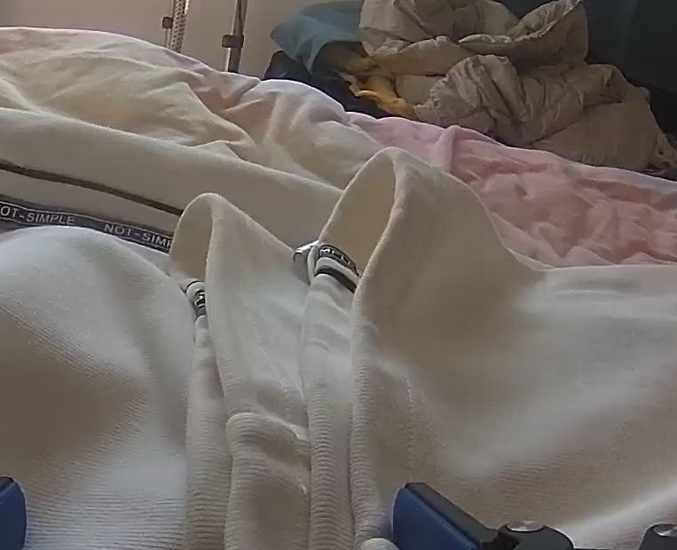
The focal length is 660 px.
Question: distance from camera to the surface at column 262, row 66? Answer in cm. Reply in plain English.
Answer: Approximately 157 centimeters.

Question: Which of these is closer to the viewer: the surface at column 617, row 43 or the surface at column 216, row 145? Reply in plain English.
Answer: The surface at column 216, row 145 sits closer.

Question: What's the range from the camera to the surface at column 452, row 43? Answer in cm. Reply in plain English.
Answer: Estimated at 127 centimeters.

Question: The surface at column 620, row 99 — depth? Answer in cm. Reply in plain English.
Answer: Its depth is about 129 centimeters.

Question: If you stretched a string from the surface at column 262, row 66 straight to the surface at column 620, row 99, how long would it be? Answer in cm. Reply in plain English.
Answer: About 84 centimeters, straight-line.

